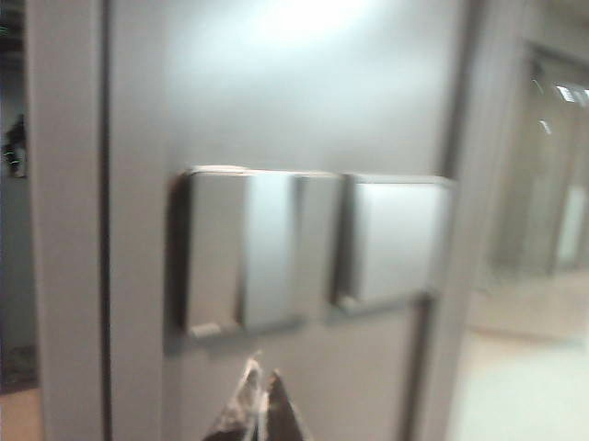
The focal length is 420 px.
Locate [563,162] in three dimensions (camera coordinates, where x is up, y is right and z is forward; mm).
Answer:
(484, 2118, 3404)

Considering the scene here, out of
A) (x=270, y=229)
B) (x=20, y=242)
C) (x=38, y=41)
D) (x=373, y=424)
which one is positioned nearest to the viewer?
(x=38, y=41)

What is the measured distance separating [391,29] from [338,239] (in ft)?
0.451

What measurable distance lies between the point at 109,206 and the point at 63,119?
0.122ft

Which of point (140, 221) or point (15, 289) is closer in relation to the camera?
point (140, 221)

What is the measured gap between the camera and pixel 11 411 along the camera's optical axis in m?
2.125

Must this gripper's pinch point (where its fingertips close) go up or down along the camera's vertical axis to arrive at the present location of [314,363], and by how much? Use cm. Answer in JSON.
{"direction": "down", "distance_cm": 6.2}

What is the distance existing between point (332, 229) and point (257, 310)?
69 millimetres

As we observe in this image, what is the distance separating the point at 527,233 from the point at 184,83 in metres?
3.707

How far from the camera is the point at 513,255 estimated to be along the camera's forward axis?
11.039 feet

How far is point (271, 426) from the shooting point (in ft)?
0.257

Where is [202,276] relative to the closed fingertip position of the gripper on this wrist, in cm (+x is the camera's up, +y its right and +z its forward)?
(1.1, -4.0, 11.1)

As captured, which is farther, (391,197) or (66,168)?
(391,197)

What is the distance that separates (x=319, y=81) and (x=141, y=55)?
0.343ft

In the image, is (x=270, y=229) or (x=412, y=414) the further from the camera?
(x=412, y=414)

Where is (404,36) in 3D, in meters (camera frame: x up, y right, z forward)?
(0.121, 0.067, 0.274)

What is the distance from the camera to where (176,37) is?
0.179m

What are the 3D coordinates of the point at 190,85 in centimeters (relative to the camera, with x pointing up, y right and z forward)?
(6.1, -5.1, 18.9)

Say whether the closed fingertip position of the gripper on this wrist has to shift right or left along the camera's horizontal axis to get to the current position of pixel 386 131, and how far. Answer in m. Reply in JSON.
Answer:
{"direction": "right", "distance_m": 0.066}

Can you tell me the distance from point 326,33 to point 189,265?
0.486 feet

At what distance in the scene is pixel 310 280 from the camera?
26.1 centimetres

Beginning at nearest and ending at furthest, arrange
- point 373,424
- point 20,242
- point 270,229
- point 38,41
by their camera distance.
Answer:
point 38,41, point 270,229, point 373,424, point 20,242

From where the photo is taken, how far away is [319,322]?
285 millimetres

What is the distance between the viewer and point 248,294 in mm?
229

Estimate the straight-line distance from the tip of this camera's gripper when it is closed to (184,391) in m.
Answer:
0.154

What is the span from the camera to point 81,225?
0.172m

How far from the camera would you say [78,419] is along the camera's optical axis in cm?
18.8
